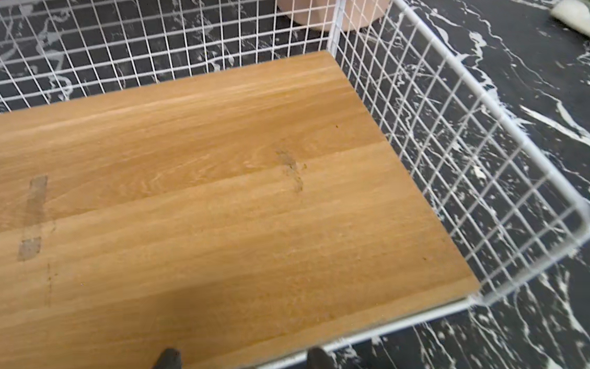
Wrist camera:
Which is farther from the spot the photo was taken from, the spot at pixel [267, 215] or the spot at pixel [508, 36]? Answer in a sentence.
The spot at pixel [508, 36] sits farther back.
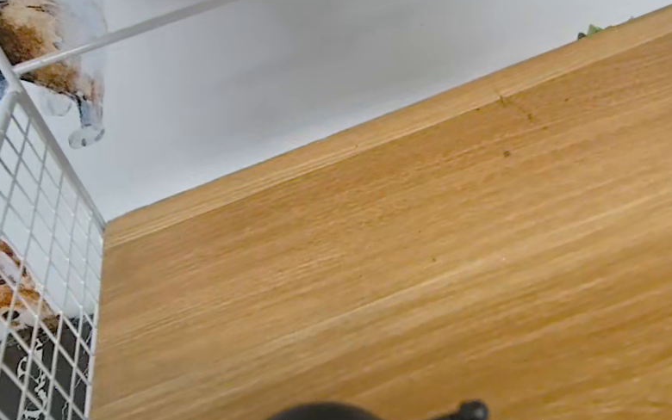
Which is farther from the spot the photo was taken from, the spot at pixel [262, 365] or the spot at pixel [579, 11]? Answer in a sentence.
The spot at pixel [579, 11] sits farther back.
